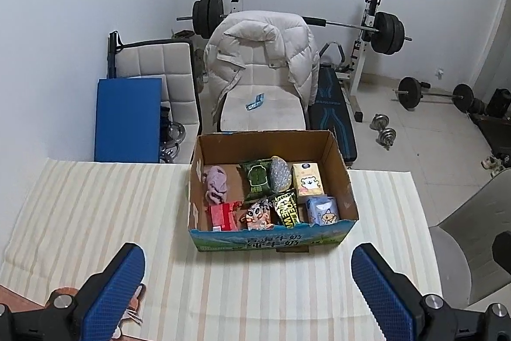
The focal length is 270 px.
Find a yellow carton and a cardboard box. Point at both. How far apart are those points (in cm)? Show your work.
Yellow carton: at (307, 178), depth ≈ 60.6 cm
Cardboard box: at (272, 242), depth ≈ 52.6 cm
Difference in the image plane ≈ 15.7 cm
Depth difference = 60.6 - 52.6 = 8.0 cm
Total distance = sqrt(difference in the image plane^2 + depth difference^2) = sqrt(15.7^2 + 8.0^2) = 17.6 cm
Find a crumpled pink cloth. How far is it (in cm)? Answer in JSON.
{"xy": [215, 183], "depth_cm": 59.8}
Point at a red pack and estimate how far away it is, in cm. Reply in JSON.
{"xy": [222, 214], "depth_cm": 56.5}
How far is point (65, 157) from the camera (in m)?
0.814
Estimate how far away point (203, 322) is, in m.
0.457
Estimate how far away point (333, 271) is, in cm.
52.0
